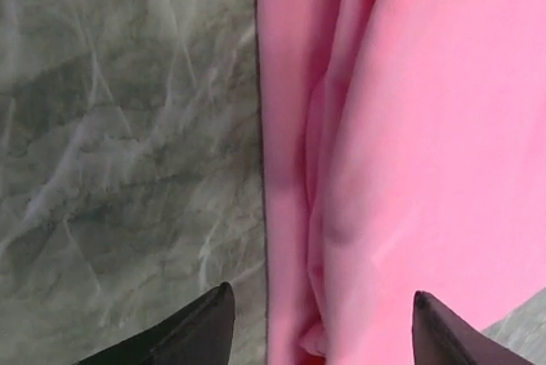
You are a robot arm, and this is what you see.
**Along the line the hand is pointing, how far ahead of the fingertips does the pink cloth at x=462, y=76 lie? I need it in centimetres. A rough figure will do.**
7 cm.

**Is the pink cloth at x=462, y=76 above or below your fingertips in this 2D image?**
Above.

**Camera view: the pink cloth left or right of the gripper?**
Right.

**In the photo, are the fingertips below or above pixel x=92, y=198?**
Below.

